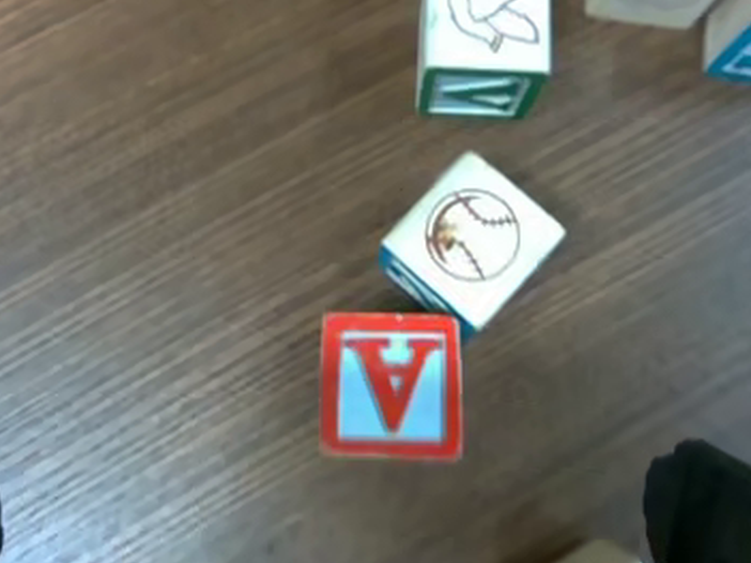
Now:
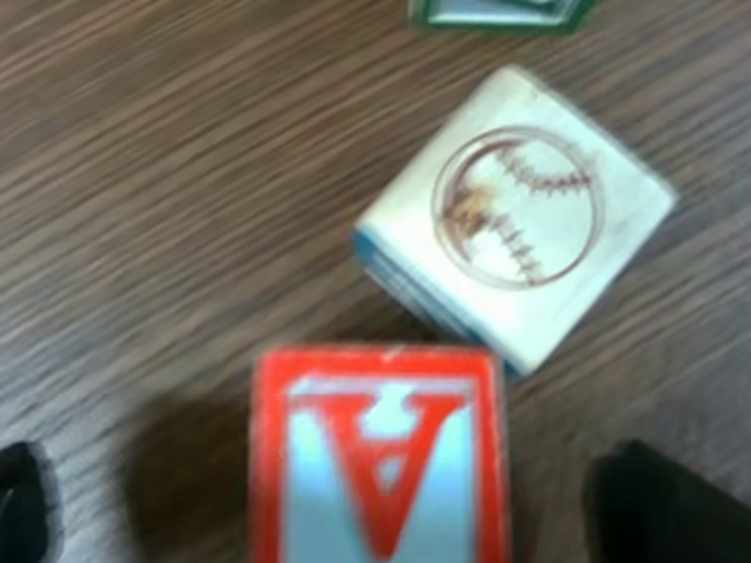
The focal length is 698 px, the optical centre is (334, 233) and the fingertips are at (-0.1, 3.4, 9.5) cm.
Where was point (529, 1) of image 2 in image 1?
[491, 103]
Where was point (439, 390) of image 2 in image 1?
[425, 339]
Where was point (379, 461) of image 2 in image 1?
[391, 376]
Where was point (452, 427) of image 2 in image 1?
[432, 358]
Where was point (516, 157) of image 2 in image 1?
[474, 206]
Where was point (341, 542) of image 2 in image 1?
[370, 420]
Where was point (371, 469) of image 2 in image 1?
[386, 381]
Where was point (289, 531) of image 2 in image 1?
[342, 414]
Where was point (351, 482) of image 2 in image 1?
[375, 388]
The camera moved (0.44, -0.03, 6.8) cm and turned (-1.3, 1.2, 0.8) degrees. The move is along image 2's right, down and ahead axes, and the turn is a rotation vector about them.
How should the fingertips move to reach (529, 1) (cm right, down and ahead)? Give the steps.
Match in image 1: (491, 103)
Lens distortion: small
Without the rotation = (491, 103) rotated by (1.3, -1.2, -0.8) degrees = (474, 85)
Parallax in y = 85 - 1 = 84 px
Pixels from centre = 85 - 233 = -148 px
Depth = (focal length * move down - pixels from centre * move ahead) / parallax = (698 * (-0.03) - (-148) * 6.8) / 84 = (-20.94 - (-1006.4)) / 84 = 985.46 / 84 = 11.7 cm
Right of the camera = (x - centre x) * depth / focal length = (529 - 334) * 11.7 / 698 = 3.3 cm
Down from the camera = (y - centre y) * depth / focal length = (1 - 233) * 11.7 / 698 = -3.9 cm
Offset = (right, down, depth) - fingertips = (3.3, -3.9, 11.7) - (-0.1, 3.4, 9.5) = (3.4, -7.3, 2.2) cm
Between the fingers? no
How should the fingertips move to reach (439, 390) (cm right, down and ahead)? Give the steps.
Match in image 1: (425, 339)
Lens distortion: small
Without the rotation = (425, 339) rotated by (1.3, -1.2, -0.8) degrees = (411, 321)
Parallax in y = 321 - 390 = -69 px
Pixels from centre = 321 - 233 = 88 px
Depth = (focal length * move down - pixels from centre * move ahead) / parallax = (698 * (-0.03) - 88 * 6.8) / (-69) = (-20.94 - 598.4) / (-69) = -619.34 / (-69) = 9.0 cm
Right of the camera = (x - centre x) * depth / focal length = (439 - 334) * 9.0 / 698 = 1.4 cm
Down from the camera = (y - centre y) * depth / focal length = (390 - 233) * 9.0 / 698 = 2.0 cm
Offset = (right, down, depth) - fingertips = (1.4, 2.0, 9.0) - (-0.1, 3.4, 9.5) = (1.5, -1.4, -0.5) cm
Between the fingers? maybe
